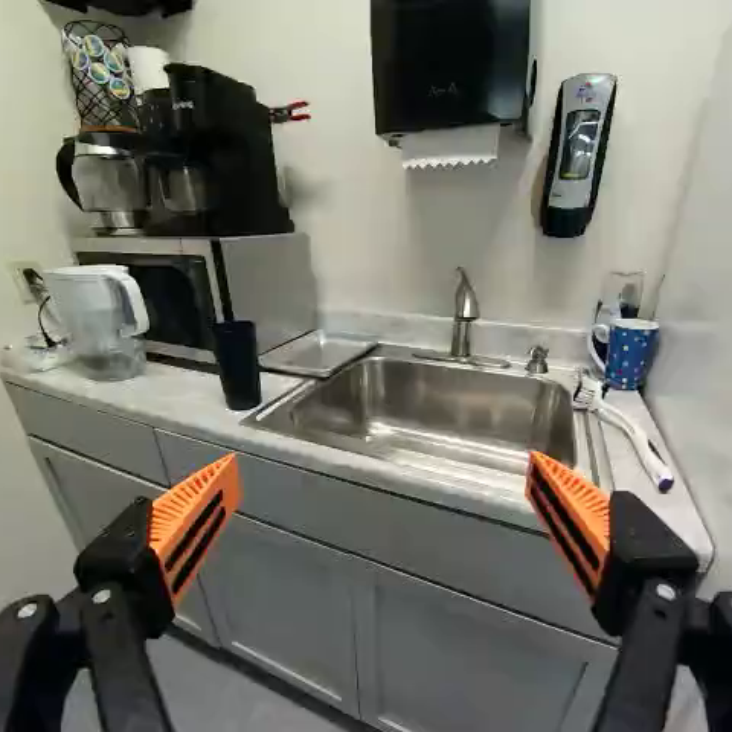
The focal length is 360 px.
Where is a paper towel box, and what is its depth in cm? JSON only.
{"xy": [450, 63], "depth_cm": 63.3}
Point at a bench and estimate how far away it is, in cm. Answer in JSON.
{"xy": [176, 400], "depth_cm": 77.2}
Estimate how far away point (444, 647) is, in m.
0.645
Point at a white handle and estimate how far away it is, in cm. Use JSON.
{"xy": [636, 446], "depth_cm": 56.4}
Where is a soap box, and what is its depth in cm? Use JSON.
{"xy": [580, 153], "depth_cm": 71.3}
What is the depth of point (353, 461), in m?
0.570
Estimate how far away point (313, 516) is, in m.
0.665
